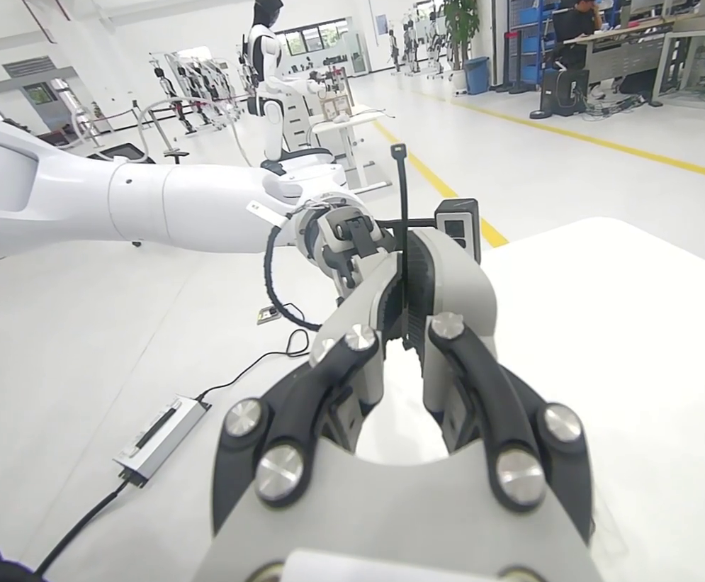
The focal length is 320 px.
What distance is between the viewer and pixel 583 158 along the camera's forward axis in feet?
7.052

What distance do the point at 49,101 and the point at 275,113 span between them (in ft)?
16.904

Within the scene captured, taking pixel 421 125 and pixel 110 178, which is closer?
pixel 110 178

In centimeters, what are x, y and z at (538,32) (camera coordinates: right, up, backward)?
(241.9, 337.8, -337.6)

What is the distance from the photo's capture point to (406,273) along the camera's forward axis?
0.114 meters

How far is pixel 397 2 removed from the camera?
5.000 m

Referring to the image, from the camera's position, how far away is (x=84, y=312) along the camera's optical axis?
7.466 feet

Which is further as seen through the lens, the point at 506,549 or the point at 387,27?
the point at 387,27

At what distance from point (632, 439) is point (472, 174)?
2518mm

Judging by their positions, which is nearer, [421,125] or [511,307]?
[511,307]

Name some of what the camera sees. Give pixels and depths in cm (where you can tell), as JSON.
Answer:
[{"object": "thin black zip tie", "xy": [405, 212]}, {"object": "grey power brick", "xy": [159, 440], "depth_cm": 127.6}]

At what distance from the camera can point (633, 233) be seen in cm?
50.5

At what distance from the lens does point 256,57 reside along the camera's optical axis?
7.367ft

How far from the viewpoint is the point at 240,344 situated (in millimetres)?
1632

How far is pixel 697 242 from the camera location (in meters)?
1.244

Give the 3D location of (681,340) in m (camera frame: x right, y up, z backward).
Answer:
(0.413, -0.064, -0.346)

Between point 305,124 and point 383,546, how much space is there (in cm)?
343.5

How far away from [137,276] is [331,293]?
158.2 cm
